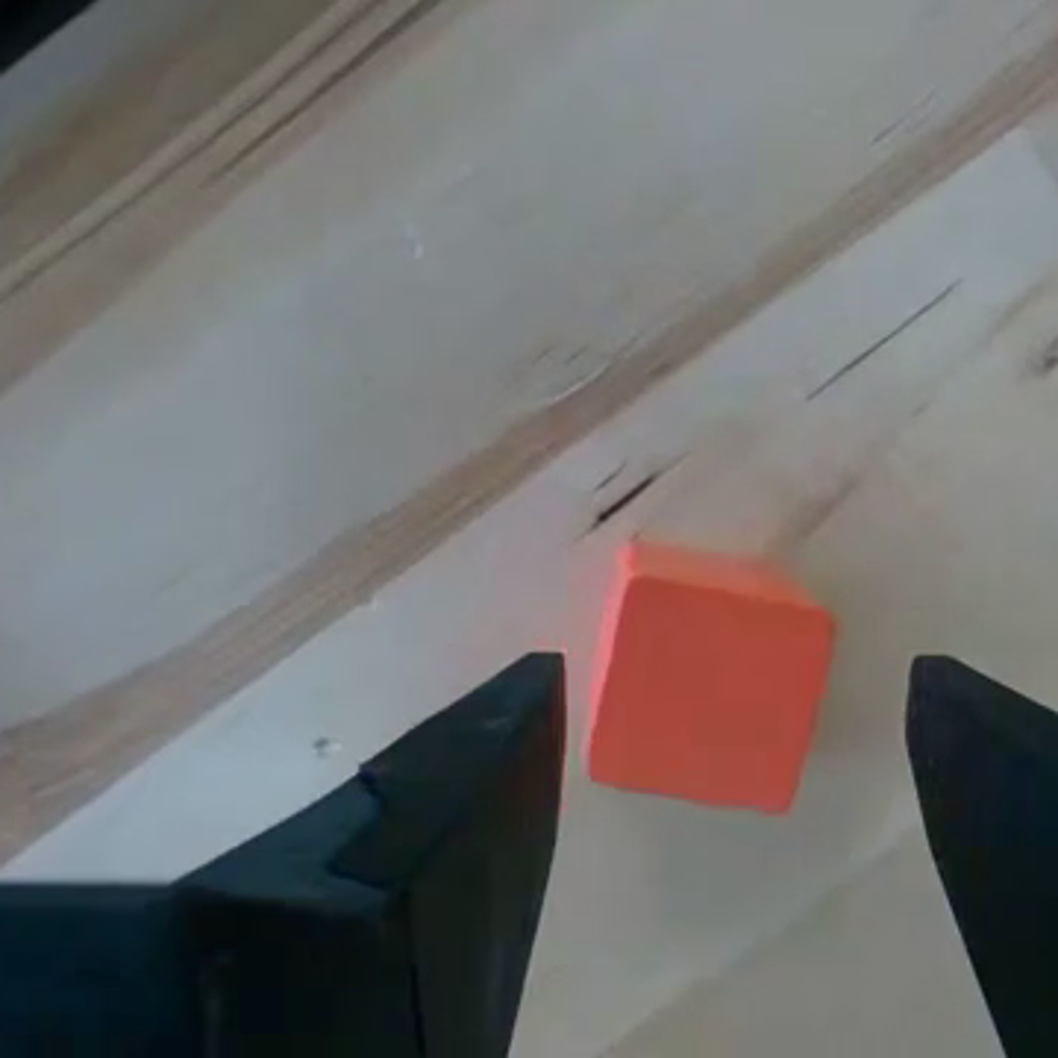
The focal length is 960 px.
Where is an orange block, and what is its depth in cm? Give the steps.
Location: (715, 633)
Endpoints: (599, 658), (818, 700)
Apparent size = √((818 − 599)² + (700 − 658)²) = 223 px
True size ≈ 3.0 cm
Distance = focal length × true size ÷ apparent size = 960 × 3.0 ÷ 223 = 12.9 cm
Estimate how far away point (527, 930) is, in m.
0.09
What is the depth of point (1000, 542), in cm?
15.9
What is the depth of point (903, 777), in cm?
16.3
